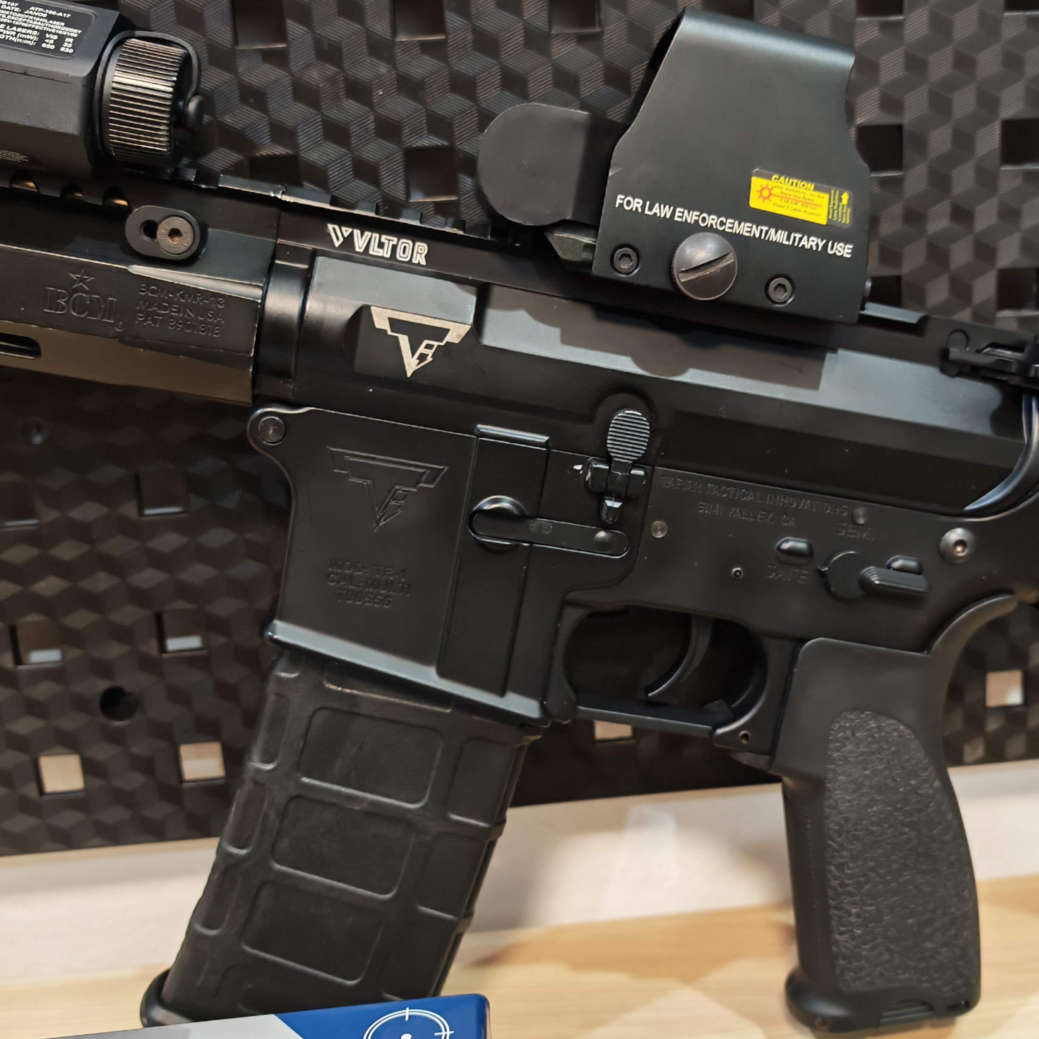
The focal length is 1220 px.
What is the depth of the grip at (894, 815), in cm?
32.6
